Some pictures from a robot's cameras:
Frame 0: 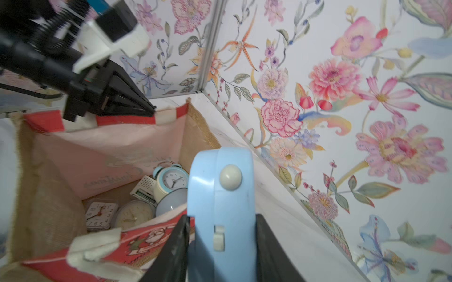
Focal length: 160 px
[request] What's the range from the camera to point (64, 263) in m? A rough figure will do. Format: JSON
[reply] {"value_m": 0.14}
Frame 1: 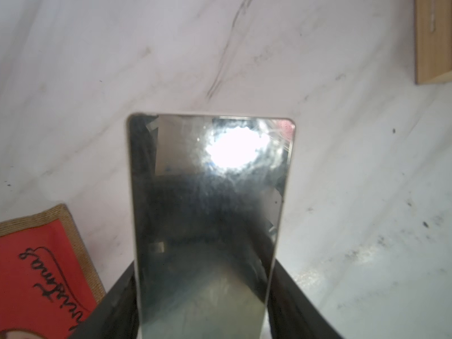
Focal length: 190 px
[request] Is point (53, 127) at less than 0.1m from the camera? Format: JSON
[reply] {"value": false}
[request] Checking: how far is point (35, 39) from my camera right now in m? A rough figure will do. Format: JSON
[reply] {"value_m": 0.19}
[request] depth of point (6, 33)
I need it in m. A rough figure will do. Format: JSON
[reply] {"value_m": 0.20}
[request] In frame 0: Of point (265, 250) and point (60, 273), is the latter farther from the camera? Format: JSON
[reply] {"value": true}
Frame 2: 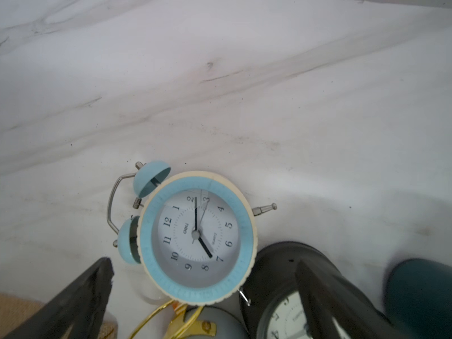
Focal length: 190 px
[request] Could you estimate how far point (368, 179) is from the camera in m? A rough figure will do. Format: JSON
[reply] {"value_m": 0.18}
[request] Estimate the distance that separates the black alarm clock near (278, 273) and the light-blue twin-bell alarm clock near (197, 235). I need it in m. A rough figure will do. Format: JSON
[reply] {"value_m": 0.06}
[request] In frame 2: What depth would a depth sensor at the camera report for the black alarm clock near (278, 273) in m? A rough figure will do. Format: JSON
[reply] {"value_m": 0.14}
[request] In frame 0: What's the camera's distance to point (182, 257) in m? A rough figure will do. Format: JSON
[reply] {"value_m": 0.08}
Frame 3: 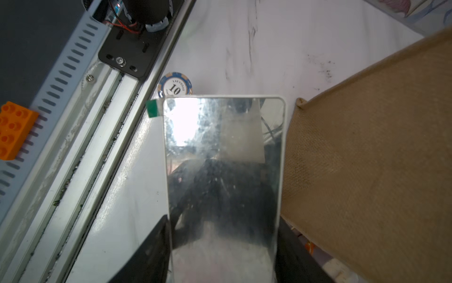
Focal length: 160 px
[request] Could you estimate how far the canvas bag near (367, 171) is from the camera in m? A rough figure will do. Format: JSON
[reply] {"value_m": 0.14}
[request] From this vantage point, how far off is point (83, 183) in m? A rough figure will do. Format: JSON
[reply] {"value_m": 0.22}
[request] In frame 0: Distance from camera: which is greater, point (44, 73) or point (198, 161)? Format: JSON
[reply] {"value": "point (44, 73)"}
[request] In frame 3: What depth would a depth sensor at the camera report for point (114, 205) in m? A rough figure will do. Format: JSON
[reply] {"value_m": 0.22}
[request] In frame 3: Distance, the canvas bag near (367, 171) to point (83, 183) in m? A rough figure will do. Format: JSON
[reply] {"value_m": 0.33}
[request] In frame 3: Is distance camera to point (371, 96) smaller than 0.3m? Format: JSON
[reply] {"value": true}
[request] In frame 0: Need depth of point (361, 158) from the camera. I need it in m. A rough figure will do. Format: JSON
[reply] {"value_m": 0.43}
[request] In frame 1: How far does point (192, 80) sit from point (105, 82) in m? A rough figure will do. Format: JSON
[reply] {"value_m": 0.10}
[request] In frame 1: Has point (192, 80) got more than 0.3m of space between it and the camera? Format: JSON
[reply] {"value": false}
